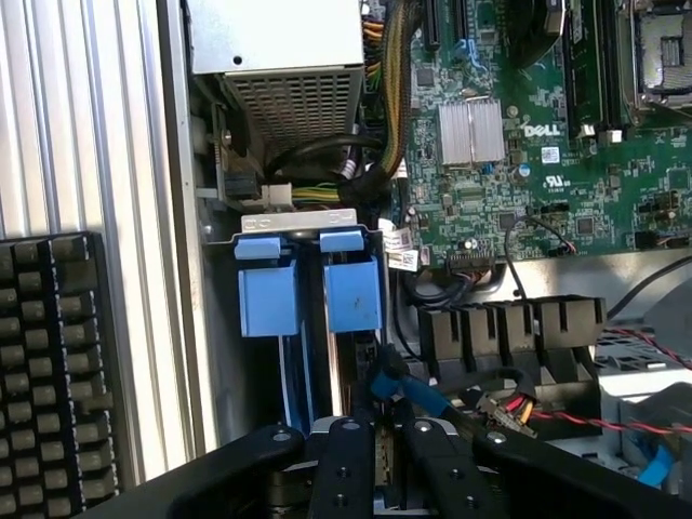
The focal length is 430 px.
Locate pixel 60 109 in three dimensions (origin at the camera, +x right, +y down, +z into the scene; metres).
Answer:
(-0.214, -0.116, 0.315)

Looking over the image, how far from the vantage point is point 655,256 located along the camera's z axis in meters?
0.323

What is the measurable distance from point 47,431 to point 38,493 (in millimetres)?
43

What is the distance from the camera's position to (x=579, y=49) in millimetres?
293

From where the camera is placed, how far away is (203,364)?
150 mm

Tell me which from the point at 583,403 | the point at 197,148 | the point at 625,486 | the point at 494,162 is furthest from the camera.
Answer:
the point at 494,162

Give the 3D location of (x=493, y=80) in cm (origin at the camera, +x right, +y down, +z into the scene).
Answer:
(10.7, -13.3, 30.5)

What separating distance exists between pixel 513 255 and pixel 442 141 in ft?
0.319

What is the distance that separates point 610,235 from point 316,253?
0.793 ft

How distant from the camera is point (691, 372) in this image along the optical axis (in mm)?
228

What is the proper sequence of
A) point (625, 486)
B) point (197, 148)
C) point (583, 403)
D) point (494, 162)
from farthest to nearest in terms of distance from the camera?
point (494, 162) > point (583, 403) > point (197, 148) > point (625, 486)

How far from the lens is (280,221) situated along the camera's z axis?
164mm

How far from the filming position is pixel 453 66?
30.4cm

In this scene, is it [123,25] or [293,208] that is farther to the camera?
[123,25]

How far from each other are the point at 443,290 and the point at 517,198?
8.5 centimetres

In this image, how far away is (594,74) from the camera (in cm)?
28.1

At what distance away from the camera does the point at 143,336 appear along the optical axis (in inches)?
12.68

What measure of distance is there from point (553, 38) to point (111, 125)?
305mm

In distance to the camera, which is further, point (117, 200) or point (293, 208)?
point (117, 200)

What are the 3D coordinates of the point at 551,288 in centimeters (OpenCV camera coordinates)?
(15.7, 1.8, 32.1)

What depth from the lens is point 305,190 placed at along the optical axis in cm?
22.8

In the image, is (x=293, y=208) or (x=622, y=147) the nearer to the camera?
(x=293, y=208)

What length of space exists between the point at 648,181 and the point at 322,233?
10.93 inches
